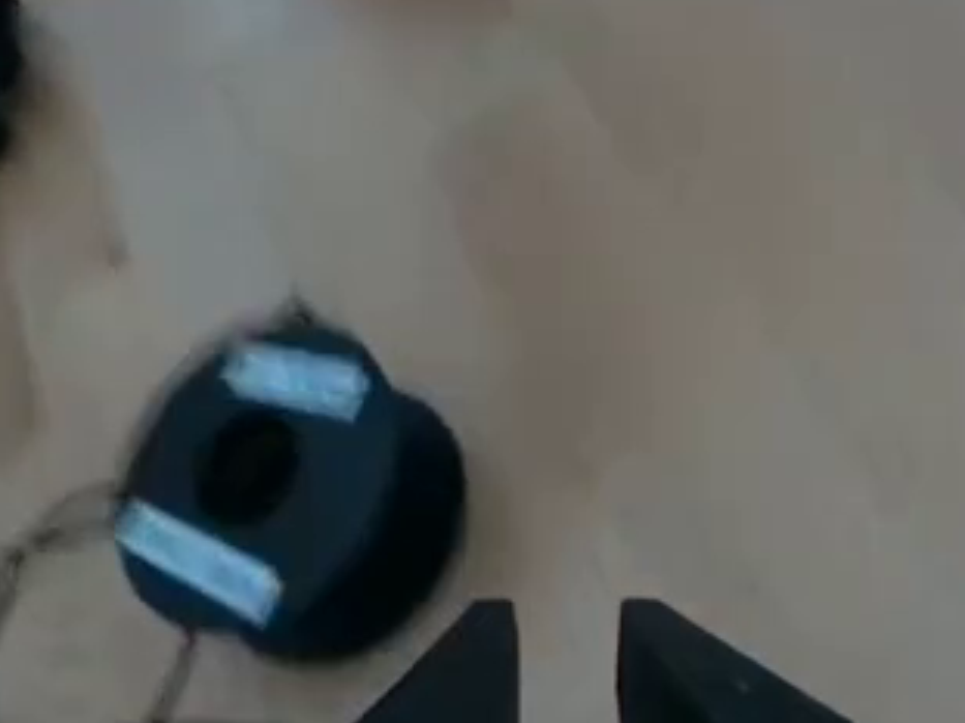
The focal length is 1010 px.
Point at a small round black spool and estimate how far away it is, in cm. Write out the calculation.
Pixel: (293, 482)
Edge pixels: (153, 424), (442, 568)
Apparent size = sqrt((442 - 153)**2 + (568 - 424)**2) = 323 px
Actual size ~ 6.7 cm
Distance from the camera = focal length * actual size / apparent size = 1010 * 6.7 / 323 = 21.0 cm
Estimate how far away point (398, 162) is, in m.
0.26
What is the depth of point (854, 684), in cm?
17.0
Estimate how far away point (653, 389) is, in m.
0.21
